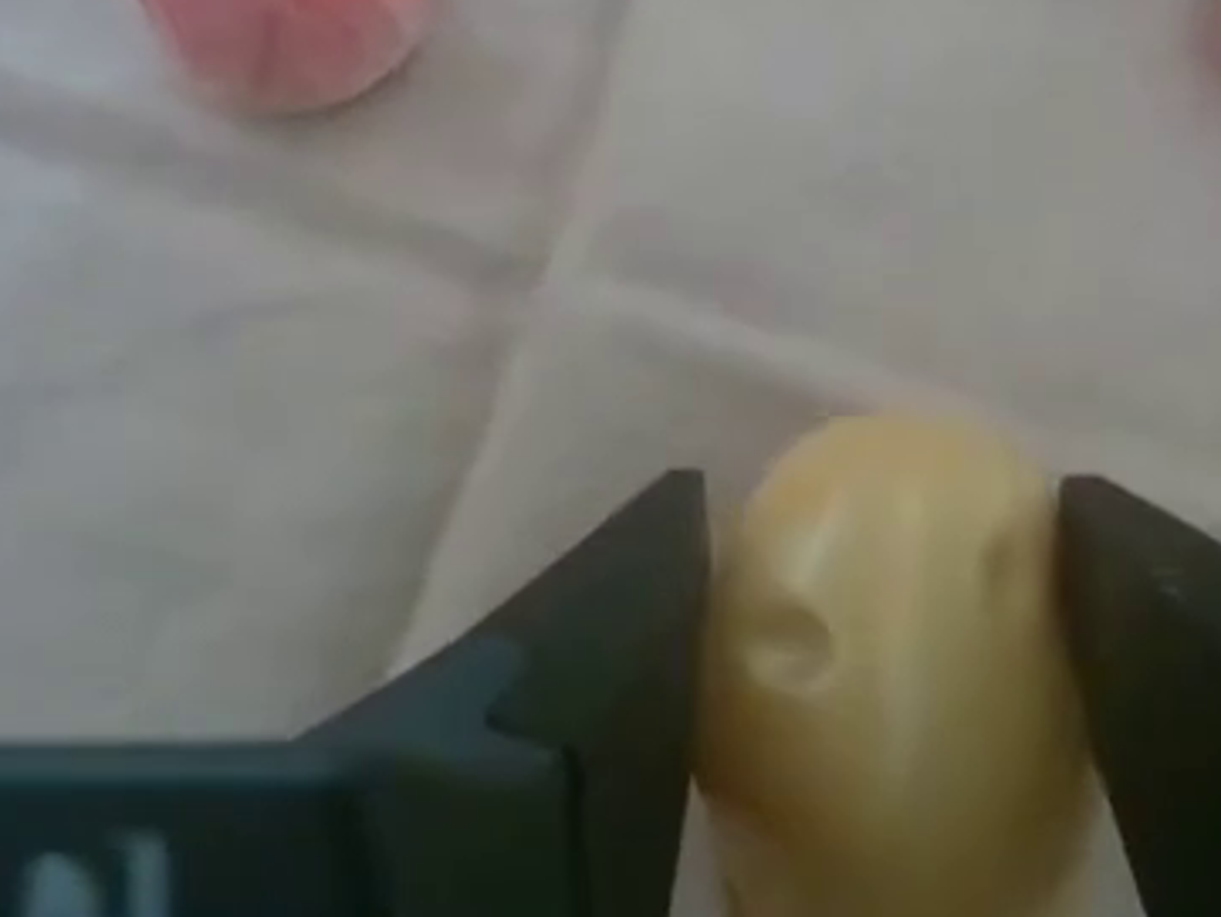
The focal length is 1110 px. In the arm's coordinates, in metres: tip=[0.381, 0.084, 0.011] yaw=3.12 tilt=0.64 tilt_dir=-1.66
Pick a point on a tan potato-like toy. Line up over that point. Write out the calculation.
Tan potato-like toy: pixel (884, 654)
Where the gripper would land: (877, 555)
Gap right in the image ≈ -0.002 m
Gap up in the image ≈ -0.010 m
Image right, in the arm's axes = (cos(yaw), sin(yaw)) = (cos(3.12), sin(3.12)) = (-1.000, 0.022)
Image up, in the arm's axes = (-sin(yaw), cos(yaw)) = (-0.022, -1.000)
Move = gap right × image right + gap up × image up = -0.002 × (-1.000, 0.022) + (-0.010) × (-0.022, -1.000) = (0.002, 0.010) m
New position = tip + move = (0.381, 0.084) + (0.002, 0.010) = (0.383, 0.094) m
Distance to move = √(0.002² + 0.010²) = 0.010 m
Lined up before moving (within 0.02 m)? 0.010 < 0.02, so yes
